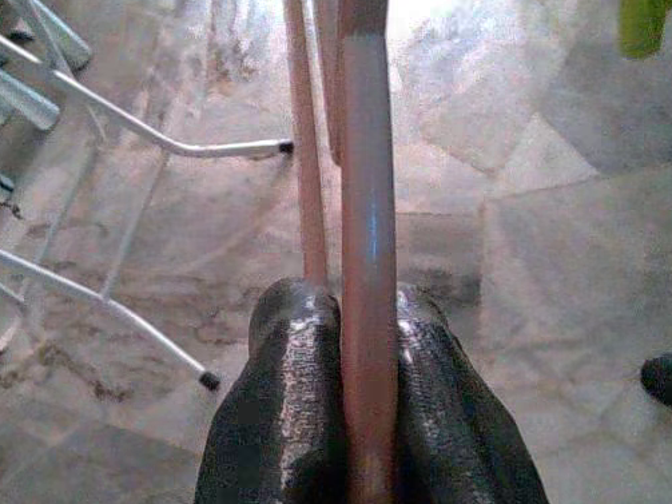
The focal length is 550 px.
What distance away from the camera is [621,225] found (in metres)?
0.821

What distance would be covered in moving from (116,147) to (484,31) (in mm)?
866

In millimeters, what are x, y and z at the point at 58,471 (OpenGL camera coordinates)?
(-499, -393, -931)

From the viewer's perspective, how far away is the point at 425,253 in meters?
0.891

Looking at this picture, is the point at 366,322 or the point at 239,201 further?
the point at 239,201

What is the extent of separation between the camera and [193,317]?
0.987m

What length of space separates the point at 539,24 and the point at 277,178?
0.560 metres

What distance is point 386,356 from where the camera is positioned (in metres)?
0.064

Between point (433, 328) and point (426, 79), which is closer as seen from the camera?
point (433, 328)

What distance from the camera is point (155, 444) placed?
0.891m

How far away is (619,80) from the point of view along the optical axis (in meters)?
0.928

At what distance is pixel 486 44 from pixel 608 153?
32.3 centimetres

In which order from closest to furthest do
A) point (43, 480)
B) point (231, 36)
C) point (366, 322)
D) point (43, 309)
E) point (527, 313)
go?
point (366, 322)
point (527, 313)
point (43, 480)
point (43, 309)
point (231, 36)

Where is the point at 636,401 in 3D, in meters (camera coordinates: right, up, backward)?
(0.381, -0.190, -0.700)

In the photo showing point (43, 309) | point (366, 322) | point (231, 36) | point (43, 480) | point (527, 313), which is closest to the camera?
point (366, 322)

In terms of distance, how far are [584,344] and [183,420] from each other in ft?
2.076

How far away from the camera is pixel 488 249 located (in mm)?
862

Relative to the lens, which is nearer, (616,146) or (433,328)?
(433,328)

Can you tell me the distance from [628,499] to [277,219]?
69.1cm

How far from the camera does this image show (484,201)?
2.960ft

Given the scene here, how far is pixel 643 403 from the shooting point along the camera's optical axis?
69.7cm

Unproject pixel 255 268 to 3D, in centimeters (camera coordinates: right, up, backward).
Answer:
(-14.7, -3.0, -99.1)

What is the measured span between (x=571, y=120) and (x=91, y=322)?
96.0cm
